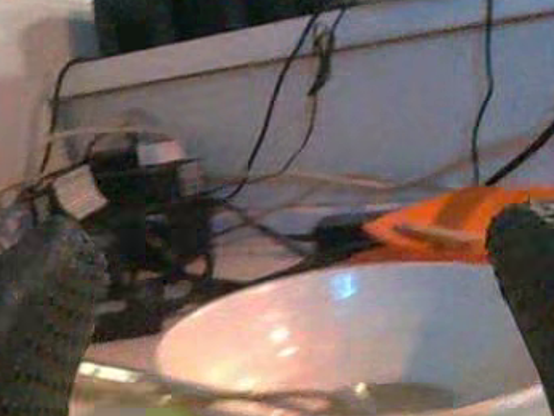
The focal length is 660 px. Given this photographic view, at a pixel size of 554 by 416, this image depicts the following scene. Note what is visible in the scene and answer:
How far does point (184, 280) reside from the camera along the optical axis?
57.0 centimetres

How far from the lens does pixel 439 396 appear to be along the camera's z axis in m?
0.280

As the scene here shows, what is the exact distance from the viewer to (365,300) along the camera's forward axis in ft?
1.041

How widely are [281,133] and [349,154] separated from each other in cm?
8.1

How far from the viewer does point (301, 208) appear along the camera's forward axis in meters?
0.698

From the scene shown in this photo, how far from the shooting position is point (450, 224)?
51.2cm

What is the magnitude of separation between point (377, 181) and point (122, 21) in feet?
1.298

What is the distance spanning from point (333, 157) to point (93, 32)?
436 mm

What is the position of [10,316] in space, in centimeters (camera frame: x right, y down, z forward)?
(-3.0, 1.2, 7.2)

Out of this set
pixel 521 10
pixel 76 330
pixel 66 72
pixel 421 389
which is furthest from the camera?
pixel 66 72

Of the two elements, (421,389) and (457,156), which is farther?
(457,156)

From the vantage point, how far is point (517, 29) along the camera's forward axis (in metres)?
0.574

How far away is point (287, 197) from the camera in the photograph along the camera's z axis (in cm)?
70.6

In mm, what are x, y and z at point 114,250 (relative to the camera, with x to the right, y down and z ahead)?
(-129, 34, 502)

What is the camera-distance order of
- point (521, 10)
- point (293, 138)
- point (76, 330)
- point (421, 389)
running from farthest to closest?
point (293, 138), point (521, 10), point (421, 389), point (76, 330)

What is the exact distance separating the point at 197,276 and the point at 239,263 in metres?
0.067

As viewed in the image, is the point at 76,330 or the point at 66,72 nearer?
the point at 76,330

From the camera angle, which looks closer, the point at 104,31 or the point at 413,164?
the point at 413,164

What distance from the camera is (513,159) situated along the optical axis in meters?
0.602

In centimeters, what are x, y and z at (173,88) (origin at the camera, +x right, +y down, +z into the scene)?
(-12.2, -13.9, 74.9)

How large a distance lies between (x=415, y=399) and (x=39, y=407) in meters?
0.230

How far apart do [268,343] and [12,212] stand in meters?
0.541

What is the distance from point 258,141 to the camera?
709 mm
